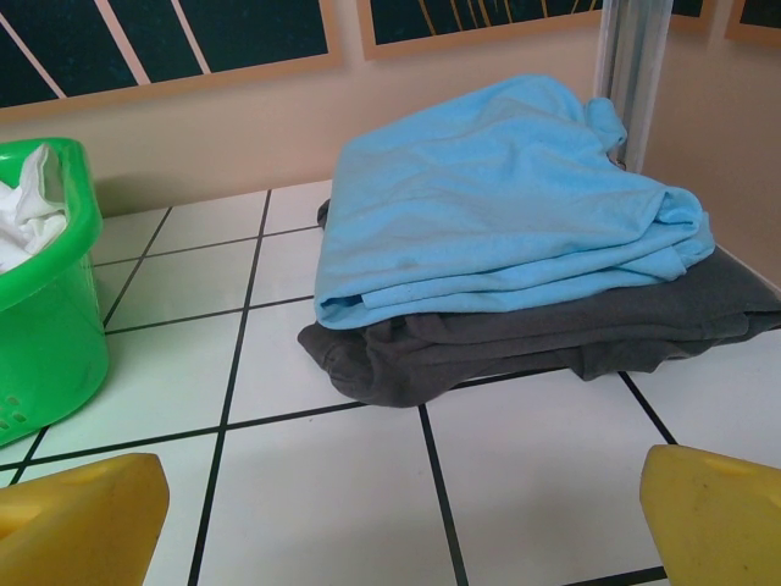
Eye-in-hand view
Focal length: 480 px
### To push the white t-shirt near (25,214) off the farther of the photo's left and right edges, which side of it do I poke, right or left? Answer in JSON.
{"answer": "left"}

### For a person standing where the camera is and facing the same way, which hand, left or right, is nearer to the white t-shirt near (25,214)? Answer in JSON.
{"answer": "left"}

